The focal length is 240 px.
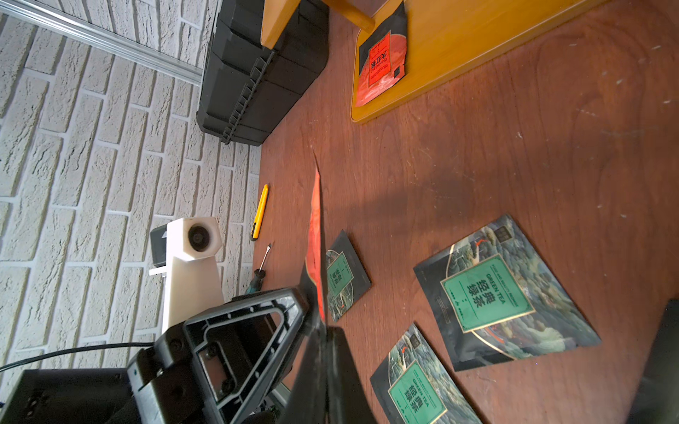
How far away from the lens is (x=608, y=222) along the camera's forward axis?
13.2cm

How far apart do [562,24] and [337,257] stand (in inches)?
11.25

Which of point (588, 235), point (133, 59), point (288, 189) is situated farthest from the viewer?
point (133, 59)

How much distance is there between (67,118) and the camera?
22.06 inches

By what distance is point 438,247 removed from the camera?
8.38 inches

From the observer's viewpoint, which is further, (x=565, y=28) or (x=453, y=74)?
(x=453, y=74)

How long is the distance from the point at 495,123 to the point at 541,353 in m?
0.151

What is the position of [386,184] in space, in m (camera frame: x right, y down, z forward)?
(0.068, -0.026, 0.275)

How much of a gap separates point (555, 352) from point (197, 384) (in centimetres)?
21.8

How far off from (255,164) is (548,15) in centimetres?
73.9

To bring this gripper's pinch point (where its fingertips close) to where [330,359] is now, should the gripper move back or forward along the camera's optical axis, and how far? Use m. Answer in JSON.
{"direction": "back", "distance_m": 0.020}

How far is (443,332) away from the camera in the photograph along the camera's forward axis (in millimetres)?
197

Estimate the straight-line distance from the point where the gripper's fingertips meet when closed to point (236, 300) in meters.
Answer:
0.086

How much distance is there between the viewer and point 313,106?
471 millimetres

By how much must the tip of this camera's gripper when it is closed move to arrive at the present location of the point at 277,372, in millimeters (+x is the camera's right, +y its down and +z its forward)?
(-30, 39, 44)

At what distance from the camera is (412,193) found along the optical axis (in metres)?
0.243

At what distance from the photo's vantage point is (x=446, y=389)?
18.9 cm

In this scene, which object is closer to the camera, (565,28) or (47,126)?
(565,28)

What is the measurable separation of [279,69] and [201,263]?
14.85 inches

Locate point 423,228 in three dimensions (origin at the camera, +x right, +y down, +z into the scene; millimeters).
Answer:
(92, 18, 228)

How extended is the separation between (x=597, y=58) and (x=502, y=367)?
0.193 metres

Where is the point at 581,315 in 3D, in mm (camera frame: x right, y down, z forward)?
(144, 57, 135)

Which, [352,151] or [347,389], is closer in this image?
[347,389]

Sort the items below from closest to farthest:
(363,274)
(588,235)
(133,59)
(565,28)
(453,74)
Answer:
(588,235), (565,28), (453,74), (363,274), (133,59)

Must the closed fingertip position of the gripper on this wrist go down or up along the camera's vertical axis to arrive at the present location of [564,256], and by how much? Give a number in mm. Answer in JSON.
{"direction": "up", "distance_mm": 23}

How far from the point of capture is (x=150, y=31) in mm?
619

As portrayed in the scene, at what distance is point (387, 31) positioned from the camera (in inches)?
11.48
